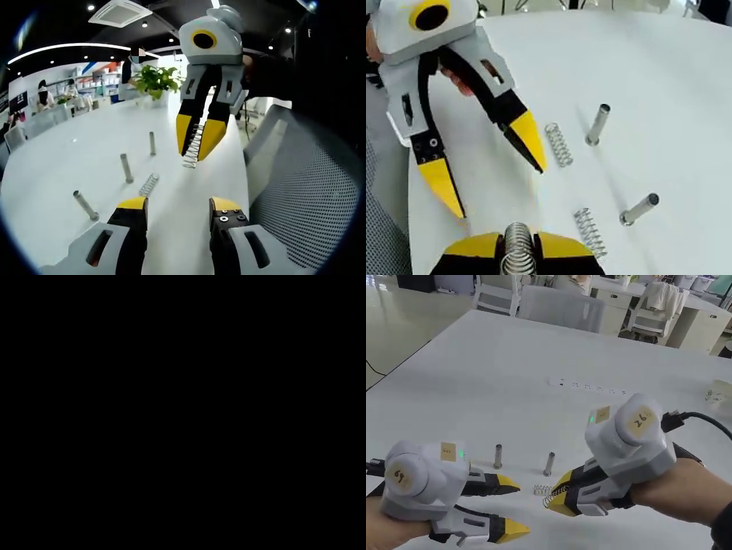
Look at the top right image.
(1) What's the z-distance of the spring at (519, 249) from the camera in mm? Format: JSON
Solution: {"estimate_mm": 111}
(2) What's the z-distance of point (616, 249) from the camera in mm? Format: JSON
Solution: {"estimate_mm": 197}
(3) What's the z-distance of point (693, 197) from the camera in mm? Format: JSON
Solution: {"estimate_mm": 235}
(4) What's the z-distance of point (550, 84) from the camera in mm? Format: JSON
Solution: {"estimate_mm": 327}
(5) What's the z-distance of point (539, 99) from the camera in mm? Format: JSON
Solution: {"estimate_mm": 308}
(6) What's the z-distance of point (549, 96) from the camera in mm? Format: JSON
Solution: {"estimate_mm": 311}
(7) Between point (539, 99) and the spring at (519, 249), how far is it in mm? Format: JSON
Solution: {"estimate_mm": 227}
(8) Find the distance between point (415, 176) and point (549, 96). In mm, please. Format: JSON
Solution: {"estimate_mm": 201}
